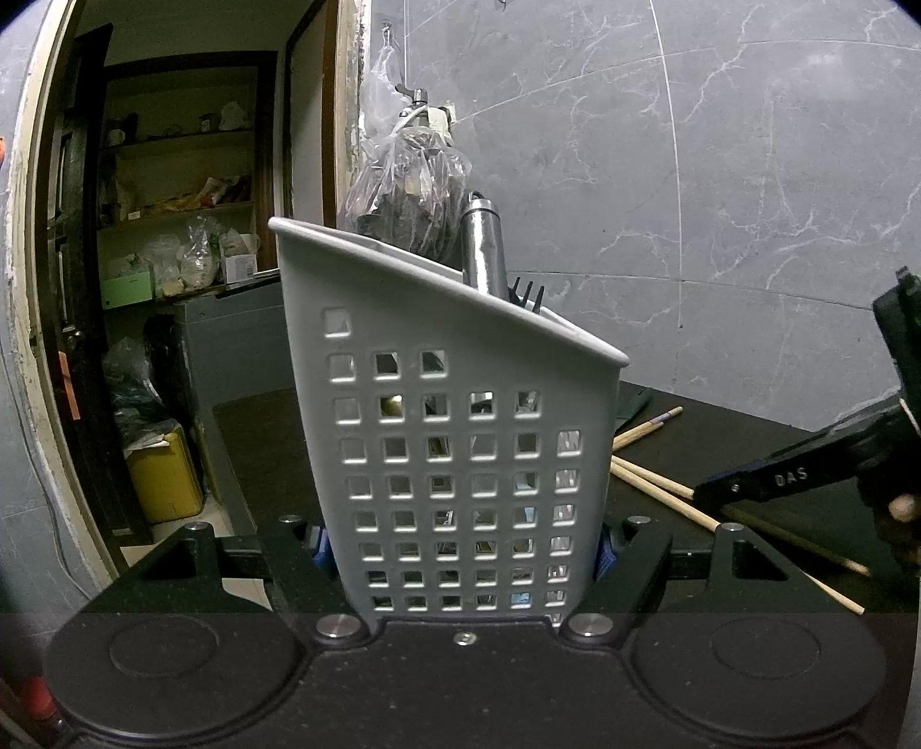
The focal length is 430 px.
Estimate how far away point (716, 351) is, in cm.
44.4
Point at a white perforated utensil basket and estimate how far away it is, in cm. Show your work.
Pixel: (459, 414)
Opposite edges: (301, 417), (608, 466)
Apparent size = √((608 - 301)² + (466 - 417)²) = 311 px
Real size ≈ 6.4 cm
Depth = focal length × real size / apparent size = 430 × 6.4 / 311 = 8.8 cm
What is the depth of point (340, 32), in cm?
70.4
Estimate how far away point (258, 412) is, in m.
0.497
